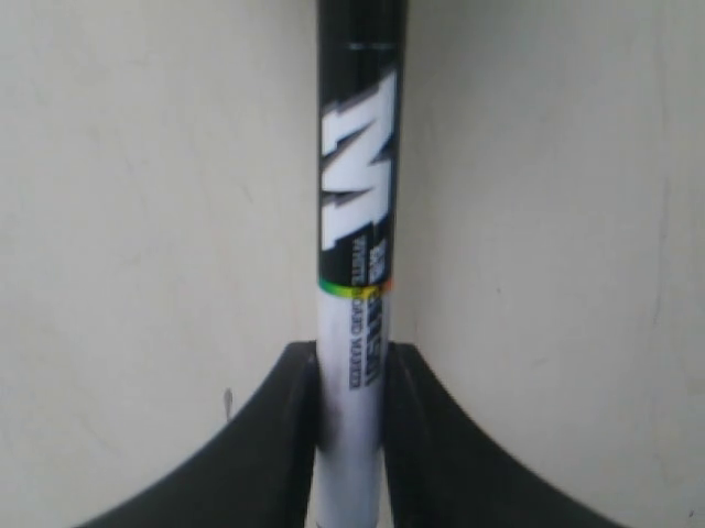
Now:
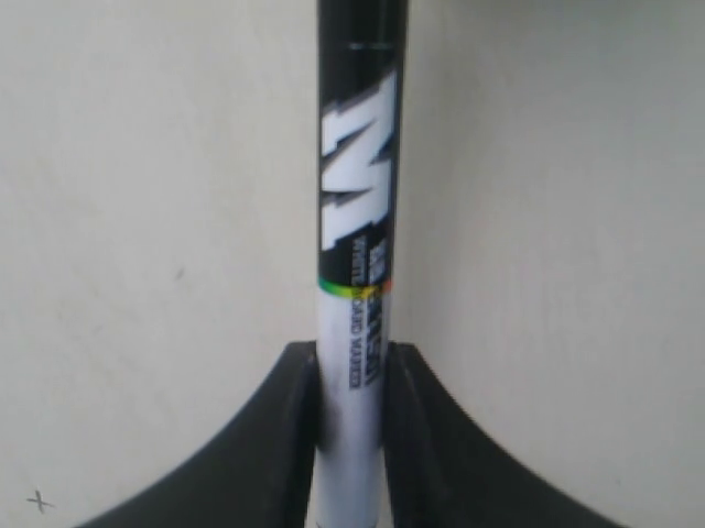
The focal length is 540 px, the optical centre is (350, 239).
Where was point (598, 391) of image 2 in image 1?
[462, 183]
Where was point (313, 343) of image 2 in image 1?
on the gripper
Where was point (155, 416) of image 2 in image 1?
out of view
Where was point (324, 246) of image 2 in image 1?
moved
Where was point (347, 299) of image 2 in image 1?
moved
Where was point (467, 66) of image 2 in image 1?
out of view
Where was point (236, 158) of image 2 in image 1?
out of view
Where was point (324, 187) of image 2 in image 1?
moved
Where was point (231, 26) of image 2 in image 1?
out of view
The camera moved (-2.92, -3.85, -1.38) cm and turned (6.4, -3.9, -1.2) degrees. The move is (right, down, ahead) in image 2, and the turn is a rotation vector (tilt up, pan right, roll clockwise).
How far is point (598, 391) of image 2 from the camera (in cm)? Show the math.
Same point in image 1: (462, 183)
Lens distortion: small
Without the rotation = (462, 183) rotated by (-6.4, 3.9, 1.2) degrees = (501, 246)
Disparity in y = 246 − 391 = -145 px
Pixels from centre = 246 − 239 = 7 px
Depth = (focal length × move down − pixels from centre × move ahead) ÷ disparity = (540 × (-3.85) − 7 × (-1.38)) ÷ (-145) = (-2079 − (-9.66)) ÷ (-145) = -2069.34 ÷ (-145) = 14.3 cm
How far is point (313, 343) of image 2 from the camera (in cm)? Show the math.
Same point in image 1: it moves with the camera, so can't triangulate
Depth ≈ 11.3 cm
